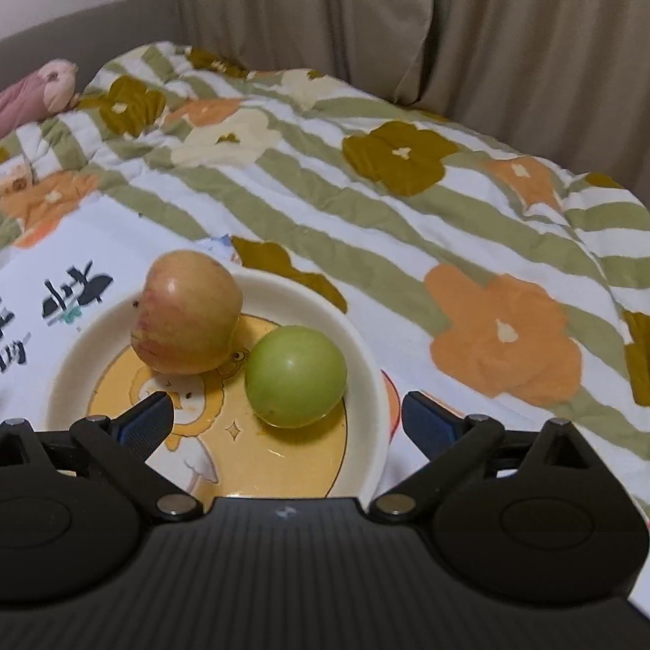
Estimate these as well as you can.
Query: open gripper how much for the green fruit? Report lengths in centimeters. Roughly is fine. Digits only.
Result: 5
